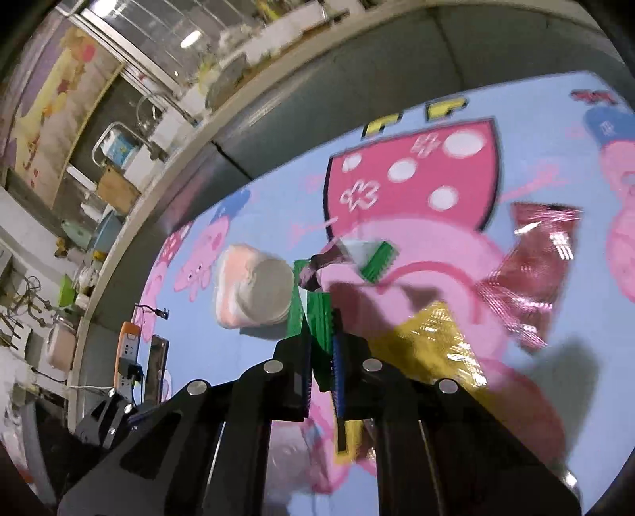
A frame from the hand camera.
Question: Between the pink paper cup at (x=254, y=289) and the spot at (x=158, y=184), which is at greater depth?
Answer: spot at (x=158, y=184)

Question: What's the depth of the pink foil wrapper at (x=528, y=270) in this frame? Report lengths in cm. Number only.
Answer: 10.3

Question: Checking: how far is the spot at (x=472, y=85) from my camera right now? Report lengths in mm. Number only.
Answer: 504

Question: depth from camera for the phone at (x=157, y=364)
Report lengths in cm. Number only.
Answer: 33.6

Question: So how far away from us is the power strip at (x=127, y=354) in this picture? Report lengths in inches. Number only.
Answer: 16.9

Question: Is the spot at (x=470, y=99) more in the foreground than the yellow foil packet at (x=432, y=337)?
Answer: no

